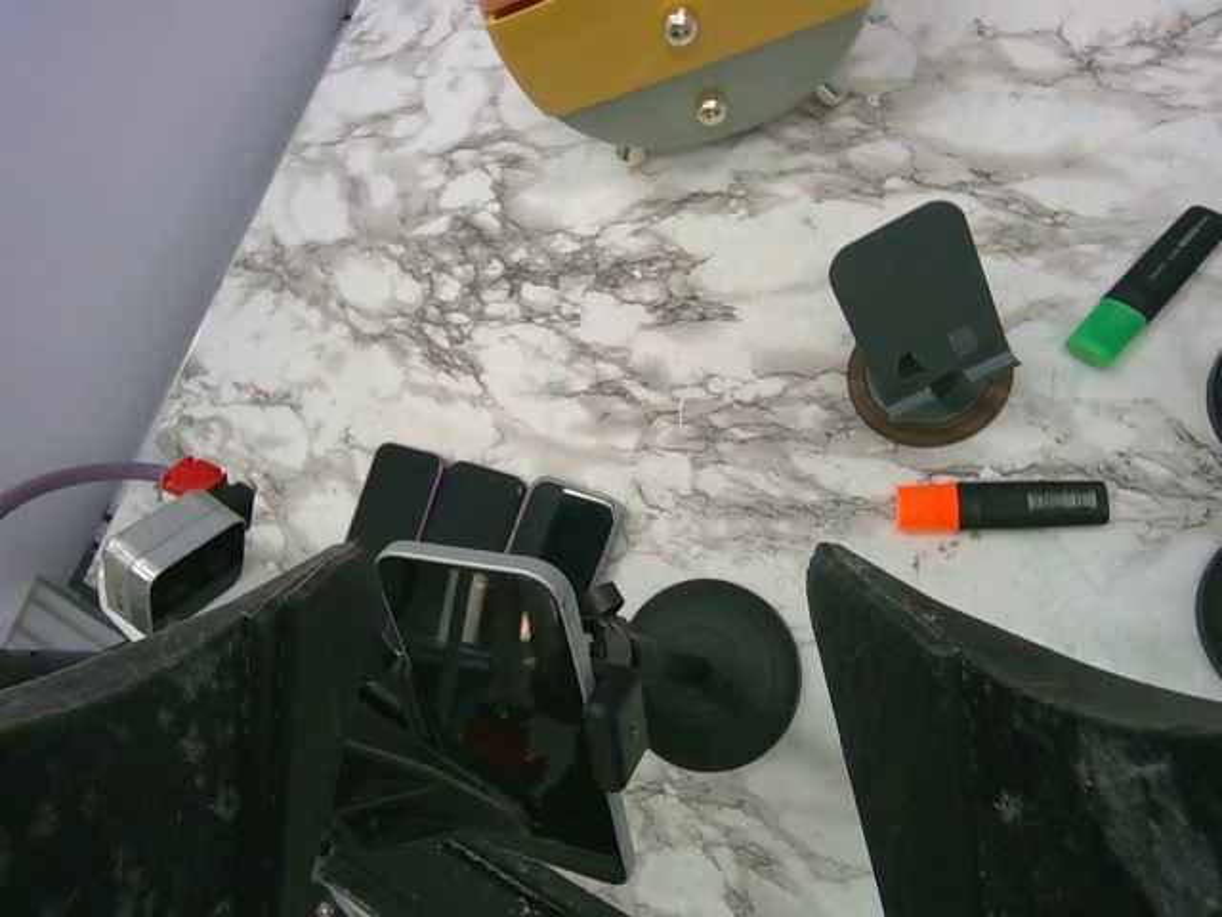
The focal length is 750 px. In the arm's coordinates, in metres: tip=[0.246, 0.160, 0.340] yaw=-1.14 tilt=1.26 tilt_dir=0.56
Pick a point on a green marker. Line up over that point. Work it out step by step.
Green marker: pixel (1180, 249)
Spot straight below the gripper: (826, 681)
Offset right in the image ~ 0.219 m
Offset up in the image ~ 0.216 m
Image right, in the arm's axes = (cos(yaw), sin(yaw)) = (cos(-1.14), sin(-1.14)) = (0.418, -0.909)
Image up, in the arm's axes = (-sin(yaw), cos(yaw)) = (0.909, 0.418)
Move = offset right * image right + offset up * image up = 0.219 * (0.418, -0.909) + 0.216 * (0.909, 0.418) = (0.288, -0.109) m
Target = tip + move = (0.246, 0.160) + (0.288, -0.109) = (0.534, 0.051) m
Length of the move = sqrt(0.288**2 + (-0.109)**2) = 0.308 m
Lined up to begin with (within 0.02 m)? 0.308 >= 0.02, so no
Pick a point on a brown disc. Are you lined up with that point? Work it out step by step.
Brown disc: pixel (951, 430)
Spot straight below the gripper: (826, 681)
Offset right in the image ~ 0.089 m
Offset up in the image ~ 0.135 m
Image right, in the arm's axes = (cos(yaw), sin(yaw)) = (cos(-1.14), sin(-1.14)) = (0.418, -0.909)
Image up, in the arm's axes = (-sin(yaw), cos(yaw)) = (0.909, 0.418)
Move = offset right * image right + offset up * image up = 0.089 * (0.418, -0.909) + 0.135 * (0.909, 0.418) = (0.160, -0.024) m
Target = tip + move = (0.246, 0.160) + (0.160, -0.024) = (0.406, 0.136) m
Length of the move = sqrt(0.160**2 + (-0.024)**2) = 0.162 m
Lined up (within 0.02 m)? 0.162 >= 0.02, so no
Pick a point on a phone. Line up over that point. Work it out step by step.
Phone: pixel (566, 530)
Spot straight below the gripper: (826, 681)
Offset right in the image ~ -0.160 m
Offset up in the image ~ 0.107 m
Image right, in the arm's axes = (cos(yaw), sin(yaw)) = (cos(-1.14), sin(-1.14)) = (0.418, -0.909)
Image up, in the arm's axes = (-sin(yaw), cos(yaw)) = (0.909, 0.418)
Move = offset right * image right + offset up * image up = -0.160 * (0.418, -0.909) + 0.107 * (0.909, 0.418) = (0.030, 0.190) m
Target = tip + move = (0.246, 0.160) + (0.030, 0.190) = (0.276, 0.350) m
Length of the move = sqrt(0.030**2 + 0.190**2) = 0.192 m
Lined up to begin with (within 0.02 m)? 0.192 >= 0.02, so no
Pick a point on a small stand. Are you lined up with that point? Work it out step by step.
Small stand: pixel (930, 363)
Spot straight below the gripper: (826, 681)
Offset right in the image ~ 0.081 m
Offset up in the image ~ 0.152 m
Image right, in the arm's axes = (cos(yaw), sin(yaw)) = (cos(-1.14), sin(-1.14)) = (0.418, -0.909)
Image up, in the arm's axes = (-sin(yaw), cos(yaw)) = (0.909, 0.418)
Move = offset right * image right + offset up * image up = 0.081 * (0.418, -0.909) + 0.152 * (0.909, 0.418) = (0.172, -0.010) m
Target = tip + move = (0.246, 0.160) + (0.172, -0.010) = (0.418, 0.150) m
Length of the move = sqrt(0.172**2 + (-0.010)**2) = 0.172 m
Lined up (within 0.02 m)? 0.172 >= 0.02, so no
